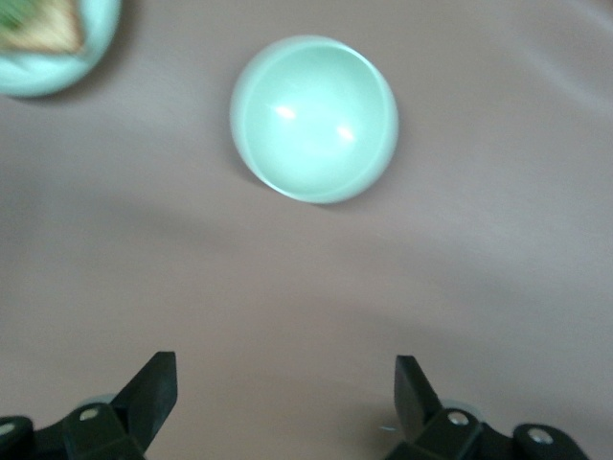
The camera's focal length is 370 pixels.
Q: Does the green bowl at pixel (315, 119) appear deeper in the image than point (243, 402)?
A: No.
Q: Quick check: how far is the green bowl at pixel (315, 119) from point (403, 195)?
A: Somewhere around 4.7 inches.
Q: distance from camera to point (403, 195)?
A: That's 15.0 inches.
